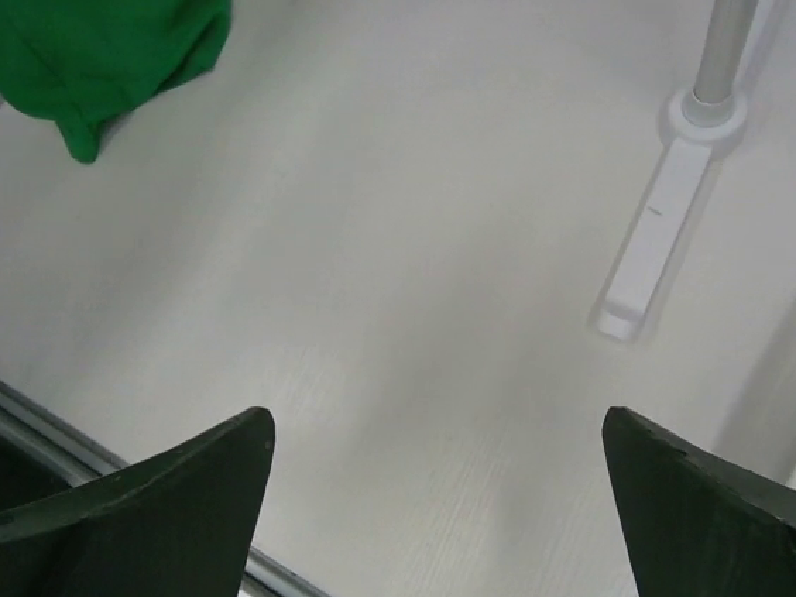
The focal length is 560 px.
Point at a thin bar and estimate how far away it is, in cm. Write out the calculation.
Position in the image: (716, 52)
Edge pixels: (704, 45), (741, 54)
Apparent size = √((741 - 704)² + (54 - 45)²) = 38 px
Physical size ≈ 2.3 cm
Depth = focal length × physical size / apparent size = 560 × 2.3 / 38 = 33.9 cm
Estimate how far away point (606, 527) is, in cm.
36.4
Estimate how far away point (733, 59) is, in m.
0.35
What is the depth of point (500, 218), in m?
0.44
